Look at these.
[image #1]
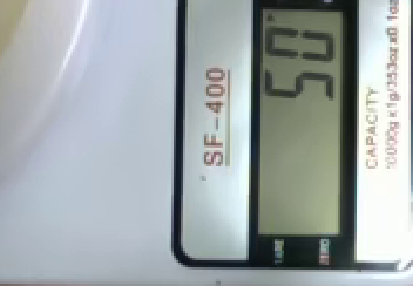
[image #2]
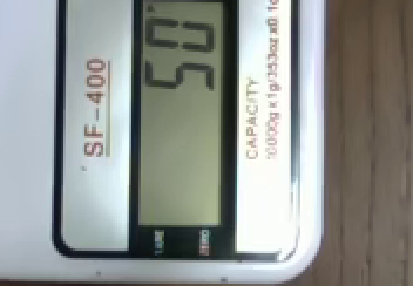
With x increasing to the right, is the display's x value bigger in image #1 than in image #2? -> yes
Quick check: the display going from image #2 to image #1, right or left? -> right
